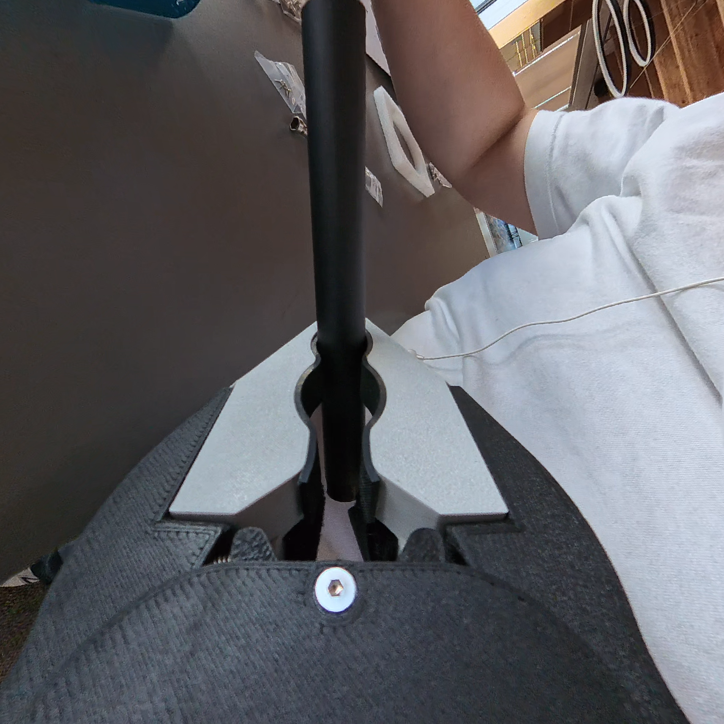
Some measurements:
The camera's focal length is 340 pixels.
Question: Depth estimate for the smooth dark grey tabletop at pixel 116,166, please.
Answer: 13.2 centimeters

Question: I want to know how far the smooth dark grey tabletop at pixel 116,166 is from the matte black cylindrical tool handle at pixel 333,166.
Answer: 10.5 centimeters

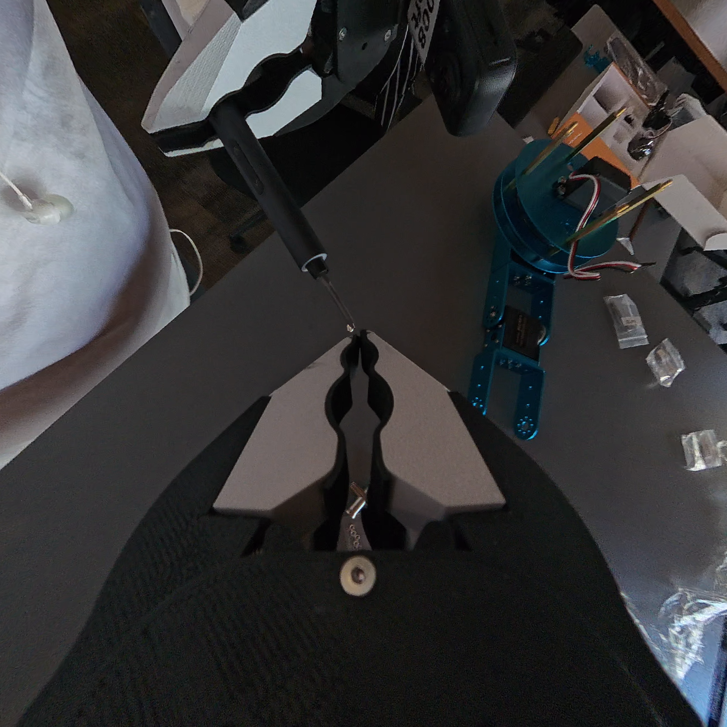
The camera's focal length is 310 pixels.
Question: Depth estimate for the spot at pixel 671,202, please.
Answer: 89.0 centimeters

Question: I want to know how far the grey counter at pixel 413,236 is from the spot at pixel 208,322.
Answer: 19.4 centimeters

